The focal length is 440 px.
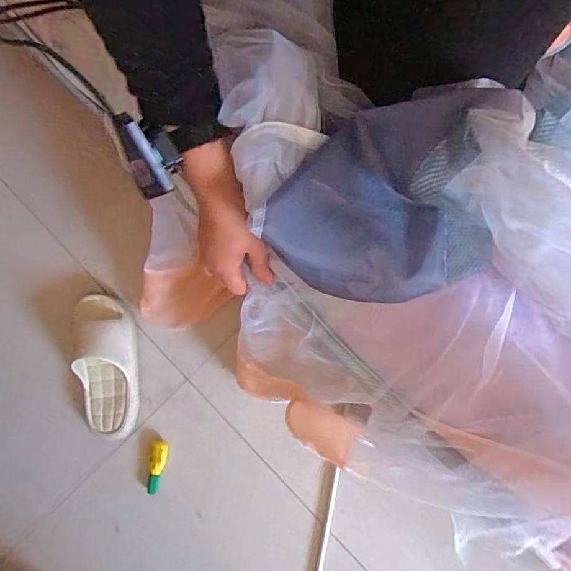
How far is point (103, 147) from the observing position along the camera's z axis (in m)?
1.429

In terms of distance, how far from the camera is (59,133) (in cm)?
131.6

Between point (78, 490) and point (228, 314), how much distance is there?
456 millimetres

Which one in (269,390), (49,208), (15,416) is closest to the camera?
(269,390)

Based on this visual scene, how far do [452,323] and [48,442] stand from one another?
875 mm

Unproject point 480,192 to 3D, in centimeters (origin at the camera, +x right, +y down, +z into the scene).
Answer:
(18.5, -8.8, 41.9)

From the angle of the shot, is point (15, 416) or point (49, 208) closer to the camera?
point (15, 416)

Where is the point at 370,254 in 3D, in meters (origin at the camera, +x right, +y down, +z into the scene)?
(0.081, -0.030, 0.422)

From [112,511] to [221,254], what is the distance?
2.275 feet

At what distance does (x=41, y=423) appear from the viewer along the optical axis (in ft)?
3.163

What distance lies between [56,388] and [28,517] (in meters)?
0.275

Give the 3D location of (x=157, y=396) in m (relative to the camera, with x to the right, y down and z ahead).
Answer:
(-0.256, 0.223, 0.886)

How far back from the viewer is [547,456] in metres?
0.398

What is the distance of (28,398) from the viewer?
99.0 centimetres

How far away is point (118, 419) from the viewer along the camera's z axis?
2.822 ft

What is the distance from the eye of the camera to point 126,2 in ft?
1.171

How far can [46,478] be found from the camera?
2.947 ft

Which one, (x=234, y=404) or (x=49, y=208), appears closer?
(x=234, y=404)

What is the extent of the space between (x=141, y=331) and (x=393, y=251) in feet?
2.094

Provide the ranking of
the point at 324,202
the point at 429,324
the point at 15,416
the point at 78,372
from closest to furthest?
the point at 324,202 → the point at 429,324 → the point at 78,372 → the point at 15,416

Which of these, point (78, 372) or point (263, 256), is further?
point (78, 372)

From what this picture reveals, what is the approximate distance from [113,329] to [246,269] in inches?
20.16

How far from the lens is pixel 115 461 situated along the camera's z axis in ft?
2.849
